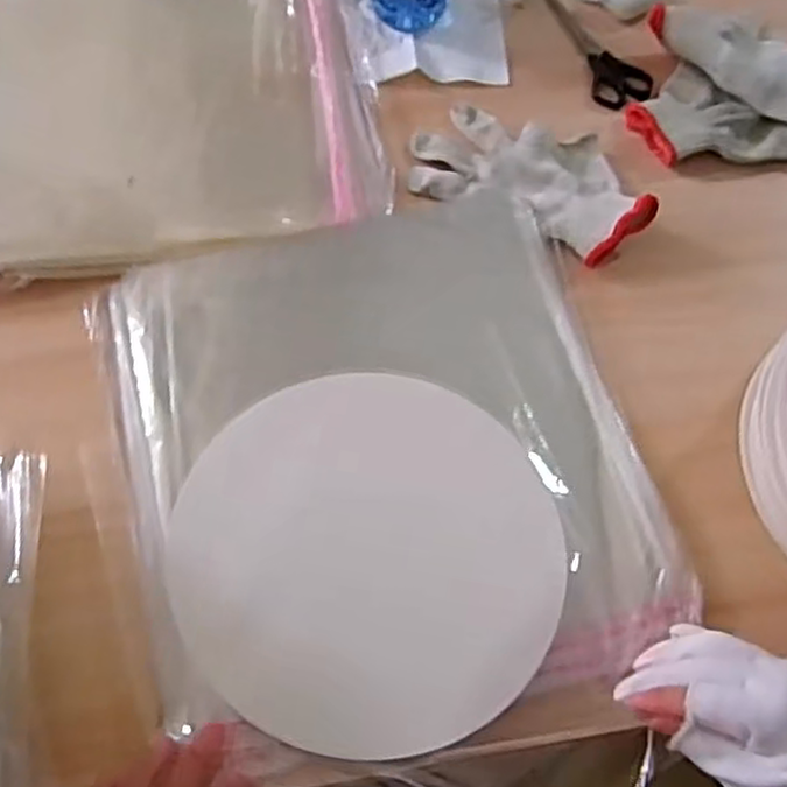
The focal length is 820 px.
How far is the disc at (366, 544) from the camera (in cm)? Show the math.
Opposite edges: (164, 566), (567, 566)
Physical size ≈ 25.0 cm
Size in pixels = 567 - 164 = 403 px
Depth = focal length × physical size / size in pixels = 820 × 25.0 / 403 = 50.9 cm
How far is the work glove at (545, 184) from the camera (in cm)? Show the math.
Opposite edges: (417, 133), (644, 229)
Physical size ≈ 19.1 cm
Size in pixels = √((644 - 417)² + (229 - 133)²) = 246 px
Depth = focal length × physical size / size in pixels = 820 × 19.1 / 246 = 63.7 cm
